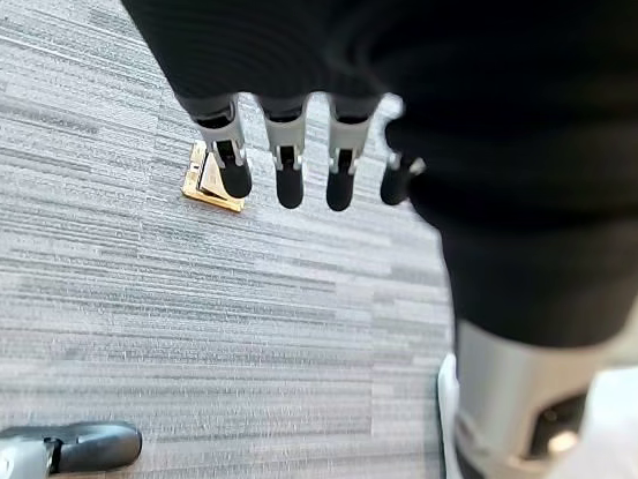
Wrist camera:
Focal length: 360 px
How far does the camera sit from point <106, 208> in centimetres?
Answer:
54.8
Tell me the distance from the viewpoint to point <428, 174>. Give it in centimetres.
Answer:
6.0
Point <177, 66> — depth in centimetres?
Answer:
9.2
Of point <308, 23> and point <399, 289>, which sits deeper in the scene?
Answer:
point <399, 289>
In this picture, how far from the camera is point <351, 285> in centimetres?
Answer:
67.2
How far does point <177, 66> sit from point <428, 174> in centimetres?
Answer:
6.8
What's the depth to point <608, 459> in centimetres?
Answer:
48.6
Say how far point <399, 289> is from point <308, 23>. Give it in centimetres.
Answer:
68.3
